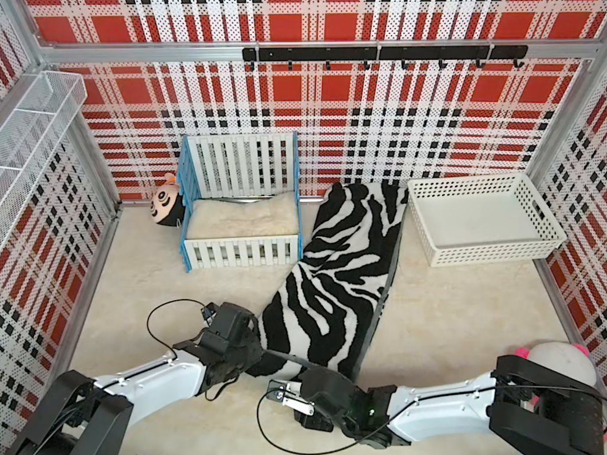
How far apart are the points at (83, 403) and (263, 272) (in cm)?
62.8
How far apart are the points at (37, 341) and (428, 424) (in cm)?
82.1
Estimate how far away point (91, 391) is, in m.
0.485
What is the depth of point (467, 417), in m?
0.505
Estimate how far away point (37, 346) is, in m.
0.937
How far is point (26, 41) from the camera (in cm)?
87.5
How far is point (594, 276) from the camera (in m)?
0.974
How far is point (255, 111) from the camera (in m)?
1.068
